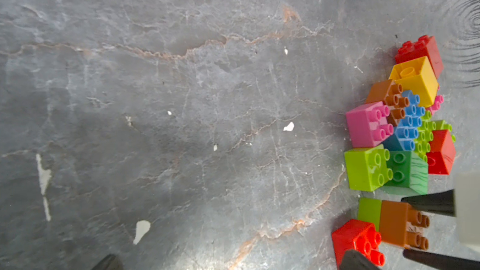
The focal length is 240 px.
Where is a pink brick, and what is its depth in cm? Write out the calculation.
Pixel: (370, 129)
Edges: (348, 129), (387, 121)
Span in pixels = √((387 - 348)² + (129 - 121)²) = 40 px
Actual span ≈ 3.6 cm
Depth = focal length · actual span / span in pixels = 240 · 3.6 / 40 = 21.6 cm
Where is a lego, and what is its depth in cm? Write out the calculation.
Pixel: (370, 173)
Edges: (365, 148), (372, 191)
Span in pixels = √((372 - 365)² + (191 - 148)²) = 44 px
Actual span ≈ 3.4 cm
Depth = focal length · actual span / span in pixels = 240 · 3.4 / 44 = 18.5 cm
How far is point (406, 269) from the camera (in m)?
0.257
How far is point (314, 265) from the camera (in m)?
0.180
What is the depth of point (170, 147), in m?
0.127
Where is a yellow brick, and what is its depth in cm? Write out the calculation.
Pixel: (412, 74)
Edges: (402, 63), (436, 92)
Span in pixels = √((436 - 402)² + (92 - 63)²) = 45 px
Actual span ≈ 4.6 cm
Depth = focal length · actual span / span in pixels = 240 · 4.6 / 45 = 24.5 cm
